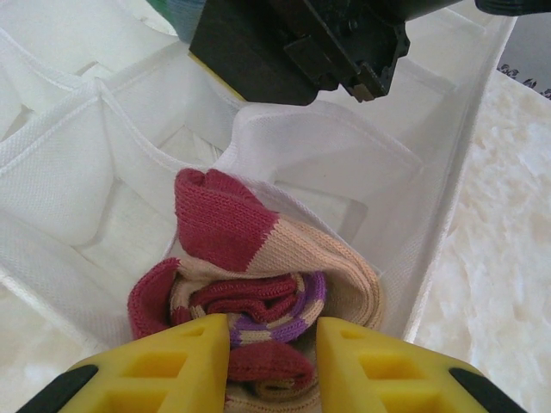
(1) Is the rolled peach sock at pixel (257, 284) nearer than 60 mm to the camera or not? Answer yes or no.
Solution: No
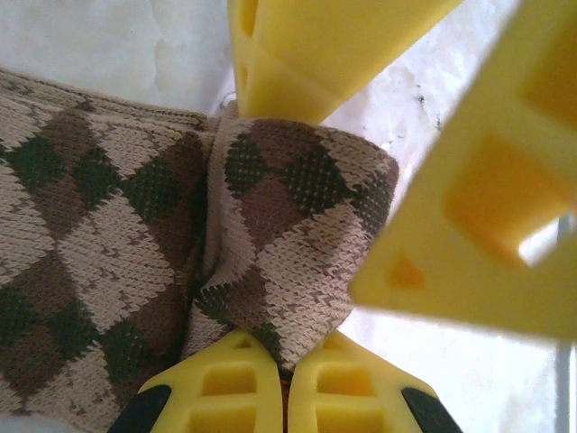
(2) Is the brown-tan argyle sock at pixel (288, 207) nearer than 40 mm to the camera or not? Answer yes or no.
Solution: No
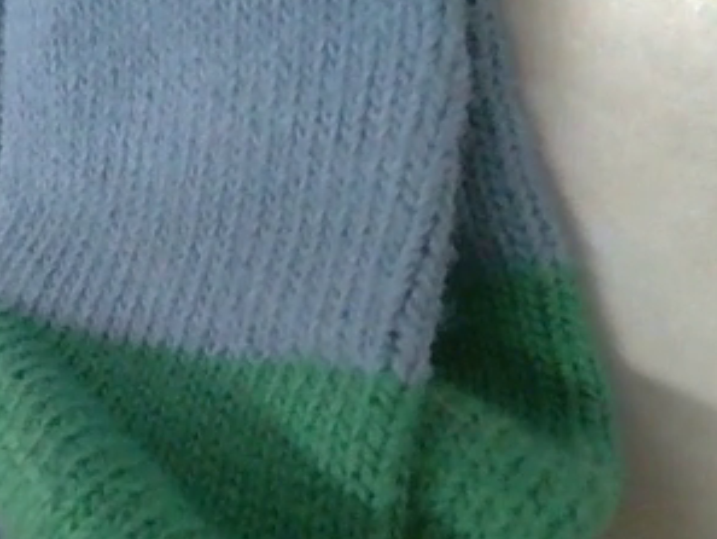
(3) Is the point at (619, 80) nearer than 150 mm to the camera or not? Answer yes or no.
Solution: Yes
